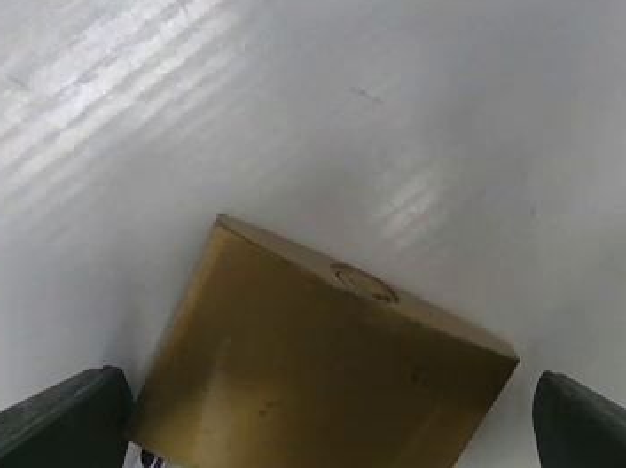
Q1. Is the gold-coloured brass padlock at [314, 389] left or right of the gripper, and by how much, in cm?
A1. left by 0.3 cm

